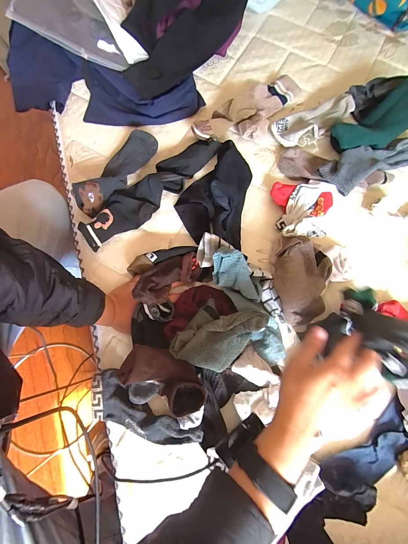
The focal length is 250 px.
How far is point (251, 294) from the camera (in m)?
0.399
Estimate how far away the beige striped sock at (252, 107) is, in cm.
55.8
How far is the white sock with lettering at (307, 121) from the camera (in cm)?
56.0
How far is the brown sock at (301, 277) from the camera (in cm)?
44.3
